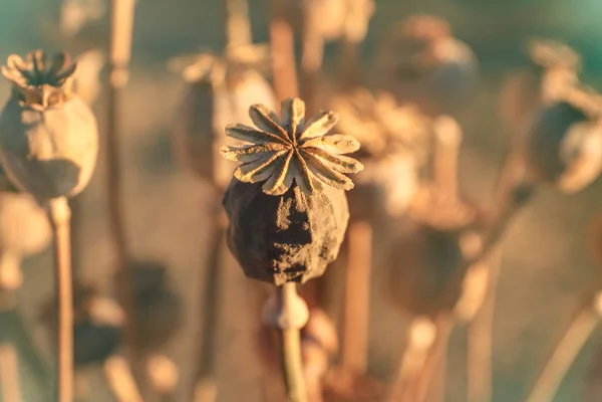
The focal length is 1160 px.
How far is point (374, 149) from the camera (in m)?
0.42
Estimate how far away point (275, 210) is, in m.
0.28
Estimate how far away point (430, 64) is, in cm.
46.4
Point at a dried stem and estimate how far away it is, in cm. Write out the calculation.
Pixel: (357, 297)
Endpoints: (353, 372), (361, 221)
Apparent size = √((361 − 353)² + (372 − 221)²) = 151 px
Real size ≈ 6.4 cm
Distance from the camera = focal length × real size / apparent size = 1160 × 6.4 / 151 = 49.2 cm
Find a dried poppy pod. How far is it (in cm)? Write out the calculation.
Pixel: (288, 193)
Endpoints: (280, 283), (296, 98)
Apparent size = √((296 − 280)² + (283 − 98)²) = 186 px
Real size ≈ 4.6 cm
Distance from the camera = focal length × real size / apparent size = 1160 × 4.6 / 186 = 28.7 cm
